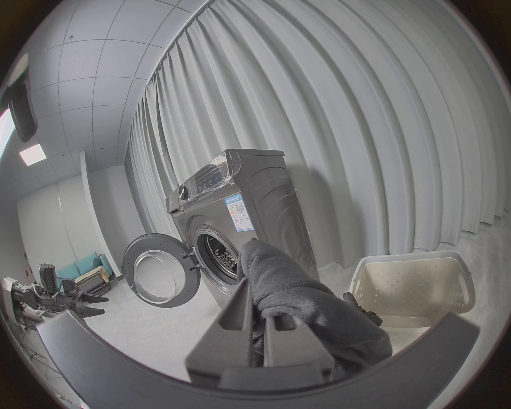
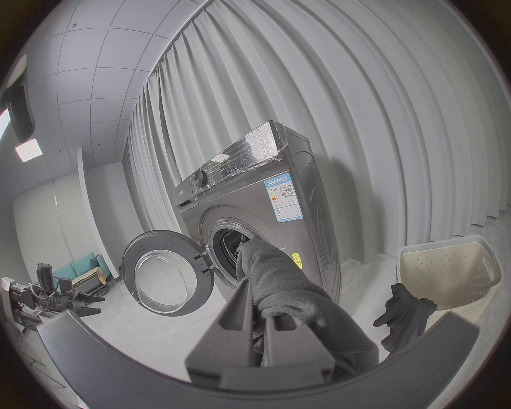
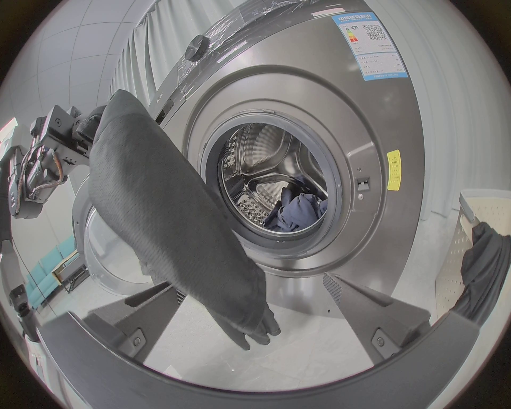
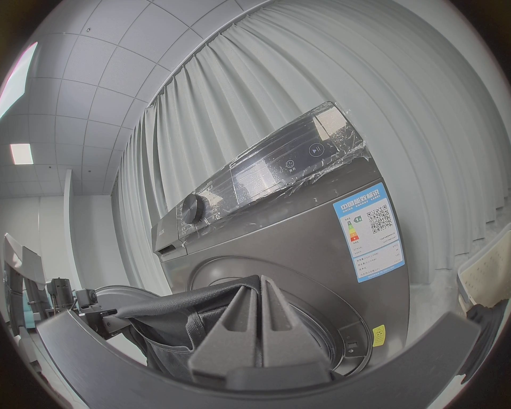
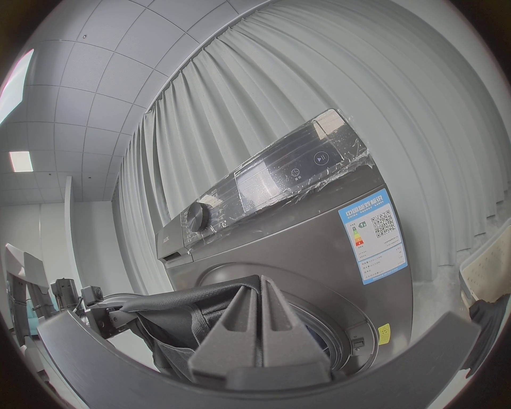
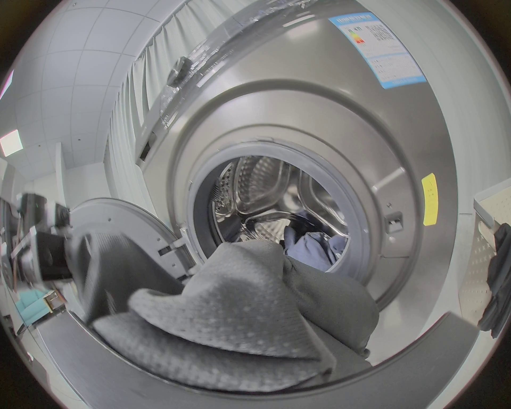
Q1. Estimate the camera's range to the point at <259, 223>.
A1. 22.6 inches.

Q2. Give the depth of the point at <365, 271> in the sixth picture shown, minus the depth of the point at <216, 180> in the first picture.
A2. -10.3 inches.

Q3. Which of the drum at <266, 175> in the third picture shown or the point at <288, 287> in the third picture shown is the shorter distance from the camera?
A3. The point at <288, 287> in the third picture shown.

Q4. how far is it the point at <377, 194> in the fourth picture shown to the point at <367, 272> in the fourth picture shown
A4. 3.9 inches.

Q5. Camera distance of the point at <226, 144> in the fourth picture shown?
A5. 34.6 inches.

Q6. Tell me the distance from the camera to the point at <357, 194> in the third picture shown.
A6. 7.2 inches.

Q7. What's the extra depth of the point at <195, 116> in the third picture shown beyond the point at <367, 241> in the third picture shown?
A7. 2.5 inches.

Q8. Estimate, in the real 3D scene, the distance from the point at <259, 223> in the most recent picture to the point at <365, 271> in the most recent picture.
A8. 17.8 inches.

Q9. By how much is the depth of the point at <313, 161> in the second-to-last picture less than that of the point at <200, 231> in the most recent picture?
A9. 5.2 inches.

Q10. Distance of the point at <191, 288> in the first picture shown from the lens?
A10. 26.3 inches.

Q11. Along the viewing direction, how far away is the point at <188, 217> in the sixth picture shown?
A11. 10.7 inches.

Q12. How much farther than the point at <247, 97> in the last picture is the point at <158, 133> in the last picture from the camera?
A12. 3.4 inches.

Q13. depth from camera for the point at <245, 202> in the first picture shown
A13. 15.1 inches.

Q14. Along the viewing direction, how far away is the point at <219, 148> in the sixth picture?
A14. 7.7 inches.

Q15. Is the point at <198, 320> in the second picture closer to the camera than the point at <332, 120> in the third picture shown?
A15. No.

